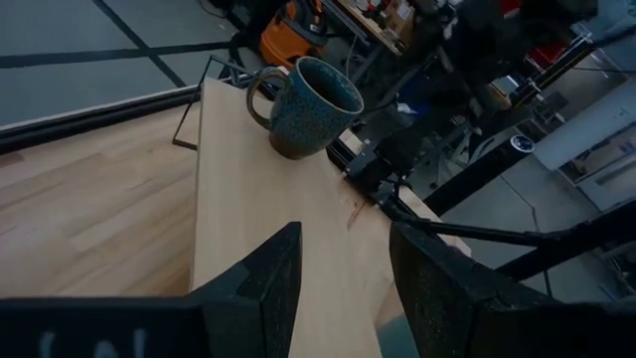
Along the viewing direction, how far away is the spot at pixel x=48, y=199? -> 0.38 metres
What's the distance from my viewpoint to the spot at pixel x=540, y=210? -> 4.43 metres
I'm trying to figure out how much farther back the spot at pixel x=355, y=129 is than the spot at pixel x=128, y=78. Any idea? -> 1.14 metres
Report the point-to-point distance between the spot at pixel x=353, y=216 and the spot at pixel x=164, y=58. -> 1.87 metres
